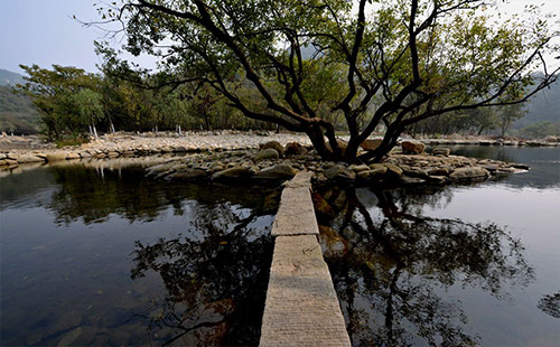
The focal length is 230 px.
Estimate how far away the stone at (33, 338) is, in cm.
270.9
